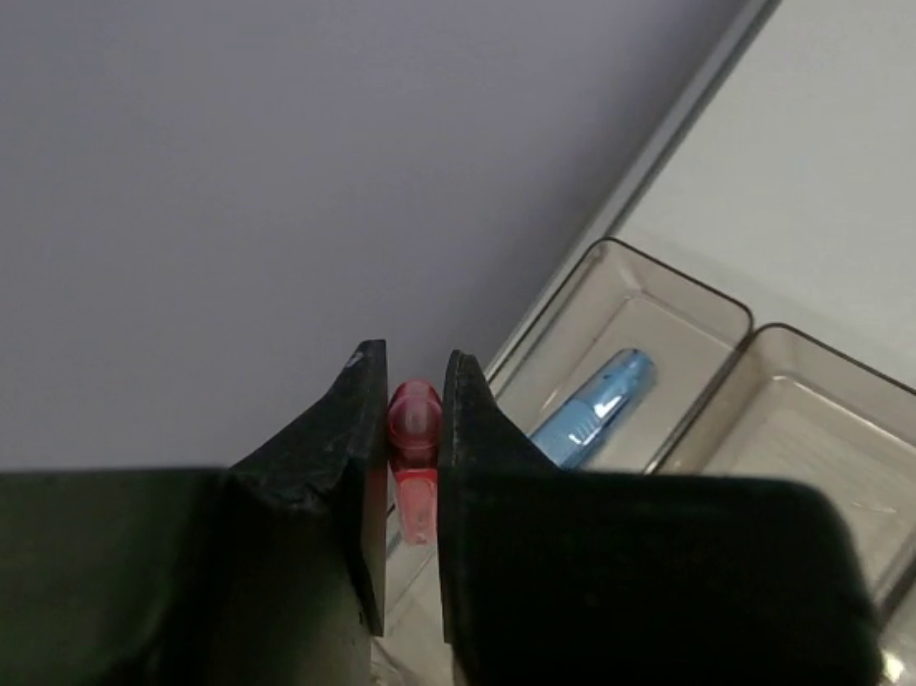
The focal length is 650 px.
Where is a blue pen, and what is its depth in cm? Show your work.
Pixel: (568, 438)
Endpoints: (580, 389), (612, 420)
Size in the image = sqrt((612 - 580)^2 + (420 - 389)^2) = 45 px
Physical size: about 2.1 cm
Depth = focal length * physical size / size in the image = 650 * 2.1 / 45 = 30.3 cm
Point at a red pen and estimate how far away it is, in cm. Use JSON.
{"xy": [409, 449], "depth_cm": 11.6}
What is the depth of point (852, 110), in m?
0.327
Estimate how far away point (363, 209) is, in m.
0.292
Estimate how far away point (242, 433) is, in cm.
29.7
